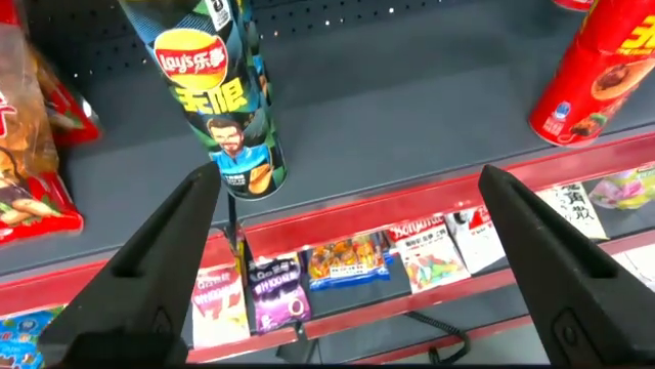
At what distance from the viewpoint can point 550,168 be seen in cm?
34.2

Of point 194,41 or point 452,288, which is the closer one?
point 194,41

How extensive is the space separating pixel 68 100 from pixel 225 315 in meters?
0.460

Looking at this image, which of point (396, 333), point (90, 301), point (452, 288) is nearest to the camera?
point (90, 301)

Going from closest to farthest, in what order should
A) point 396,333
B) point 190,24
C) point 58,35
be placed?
point 190,24
point 58,35
point 396,333

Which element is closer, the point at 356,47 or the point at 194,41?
the point at 194,41

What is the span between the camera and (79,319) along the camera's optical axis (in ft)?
0.218

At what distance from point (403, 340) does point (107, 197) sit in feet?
3.006

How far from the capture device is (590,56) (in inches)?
10.92

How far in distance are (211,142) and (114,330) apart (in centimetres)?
21.9

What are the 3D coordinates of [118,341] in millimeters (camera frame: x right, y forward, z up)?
(-39, 62, -28)

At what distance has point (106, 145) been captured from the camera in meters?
0.402

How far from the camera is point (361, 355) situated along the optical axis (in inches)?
39.41

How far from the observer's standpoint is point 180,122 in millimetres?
410

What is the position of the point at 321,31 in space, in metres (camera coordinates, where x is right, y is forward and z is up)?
(-0.006, 0.495, 0.234)

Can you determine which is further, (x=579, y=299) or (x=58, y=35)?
(x=58, y=35)

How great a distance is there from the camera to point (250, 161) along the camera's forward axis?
28.6cm

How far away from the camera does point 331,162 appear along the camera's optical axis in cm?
35.3

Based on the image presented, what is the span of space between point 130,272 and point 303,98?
0.361 m

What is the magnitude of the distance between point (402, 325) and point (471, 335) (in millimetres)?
204

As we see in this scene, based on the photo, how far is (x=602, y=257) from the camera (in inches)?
3.23

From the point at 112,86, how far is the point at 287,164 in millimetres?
300

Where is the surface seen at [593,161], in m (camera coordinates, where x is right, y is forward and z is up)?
(0.275, 0.345, 0.030)
